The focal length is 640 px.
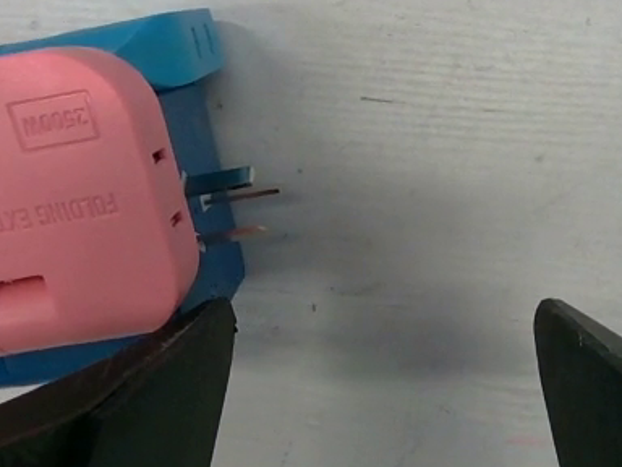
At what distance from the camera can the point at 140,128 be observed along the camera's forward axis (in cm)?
11.6

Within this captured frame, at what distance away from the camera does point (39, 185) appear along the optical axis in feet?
0.39

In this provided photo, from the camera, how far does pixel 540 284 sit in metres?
0.19

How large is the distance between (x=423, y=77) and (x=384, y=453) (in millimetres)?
118

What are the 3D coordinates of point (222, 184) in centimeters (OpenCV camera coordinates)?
(-2.4, -1.3, 17.8)

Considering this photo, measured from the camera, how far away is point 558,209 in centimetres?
18.5

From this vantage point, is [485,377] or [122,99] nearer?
[122,99]

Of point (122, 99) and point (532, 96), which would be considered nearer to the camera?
point (122, 99)

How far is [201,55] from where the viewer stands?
0.17 meters

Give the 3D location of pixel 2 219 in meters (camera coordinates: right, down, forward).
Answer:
(-0.054, -0.002, 0.120)

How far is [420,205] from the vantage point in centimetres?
19.1

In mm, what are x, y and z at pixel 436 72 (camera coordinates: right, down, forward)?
(37, -48, 186)

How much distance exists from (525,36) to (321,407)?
0.425 ft

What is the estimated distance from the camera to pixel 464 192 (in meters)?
0.19

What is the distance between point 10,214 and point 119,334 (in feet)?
0.10

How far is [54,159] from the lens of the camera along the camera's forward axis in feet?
0.38

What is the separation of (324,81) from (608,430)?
0.426 feet

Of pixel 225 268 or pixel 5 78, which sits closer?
pixel 5 78

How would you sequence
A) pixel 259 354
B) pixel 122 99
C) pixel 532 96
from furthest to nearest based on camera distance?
1. pixel 259 354
2. pixel 532 96
3. pixel 122 99

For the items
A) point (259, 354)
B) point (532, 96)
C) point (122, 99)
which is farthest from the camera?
point (259, 354)

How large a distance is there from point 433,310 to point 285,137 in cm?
6.9

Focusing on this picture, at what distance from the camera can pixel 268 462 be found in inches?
8.15

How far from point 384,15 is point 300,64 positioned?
1.13 inches
